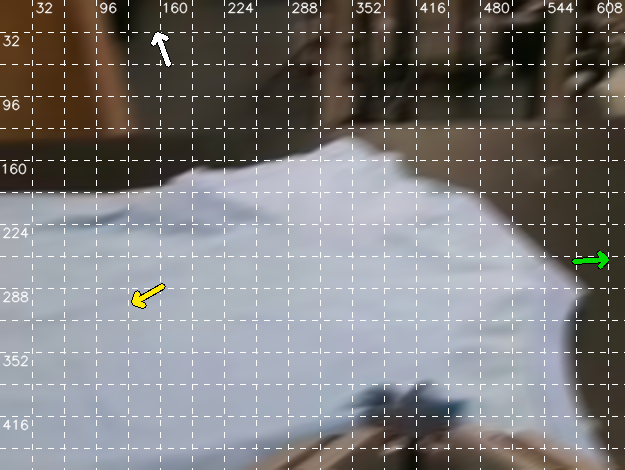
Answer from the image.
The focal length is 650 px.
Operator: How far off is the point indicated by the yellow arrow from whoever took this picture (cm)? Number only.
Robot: 37.5
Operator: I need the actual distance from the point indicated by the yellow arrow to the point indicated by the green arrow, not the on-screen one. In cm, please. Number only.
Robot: 27.8
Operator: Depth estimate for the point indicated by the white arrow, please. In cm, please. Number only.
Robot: 495.3
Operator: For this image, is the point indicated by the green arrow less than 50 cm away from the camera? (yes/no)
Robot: Yes
